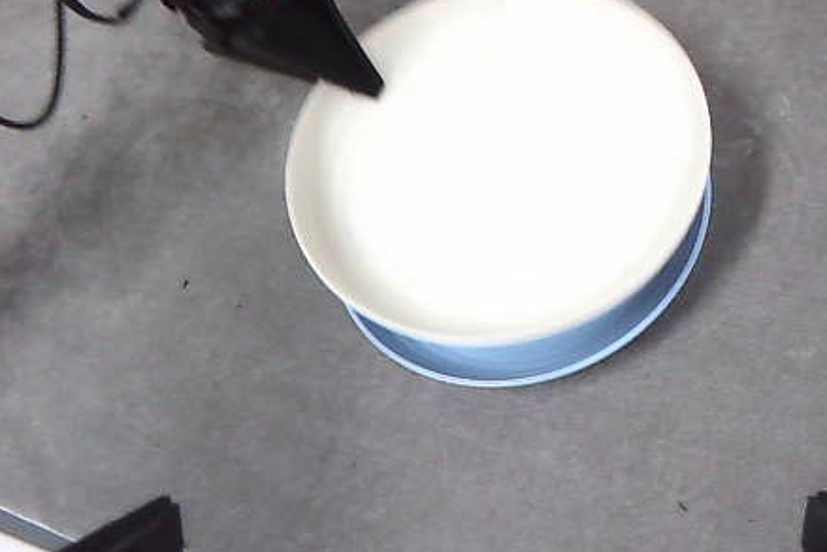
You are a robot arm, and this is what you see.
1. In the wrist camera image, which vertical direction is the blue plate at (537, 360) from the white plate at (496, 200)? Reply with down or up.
down
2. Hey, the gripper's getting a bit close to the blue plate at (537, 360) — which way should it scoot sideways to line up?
right
